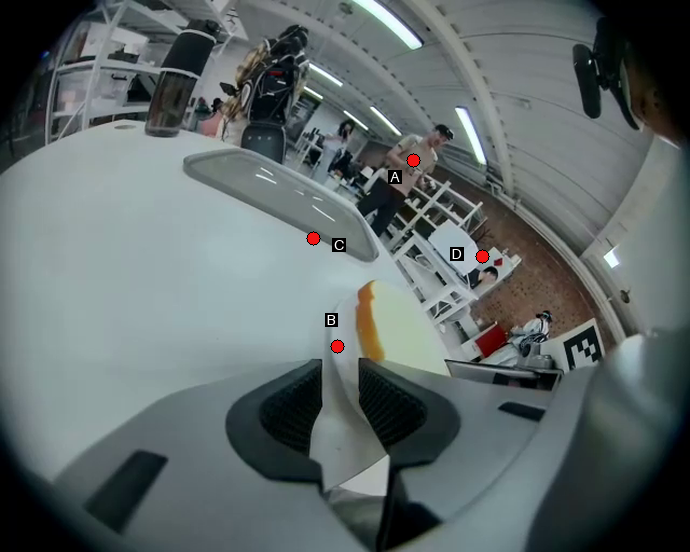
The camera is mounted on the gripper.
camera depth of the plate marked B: 4.8 inches
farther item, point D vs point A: point D
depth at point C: 8.9 inches
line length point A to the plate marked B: 76.0 inches
